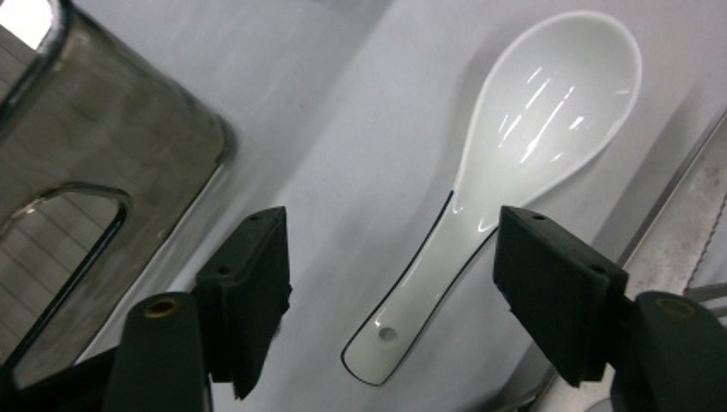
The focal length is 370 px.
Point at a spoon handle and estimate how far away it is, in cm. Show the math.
Location: (384, 339)
Opposite edges: (357, 377), (470, 218)
Size in the image = √((470 - 357)² + (377 - 218)²) = 195 px
True size ≈ 6.7 cm
Distance = focal length × true size / size in the image = 370 × 6.7 / 195 = 12.7 cm
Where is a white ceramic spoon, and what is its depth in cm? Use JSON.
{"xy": [559, 91], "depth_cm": 12.4}
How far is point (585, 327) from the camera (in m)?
0.07
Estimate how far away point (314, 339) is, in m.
0.13
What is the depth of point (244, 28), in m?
0.14
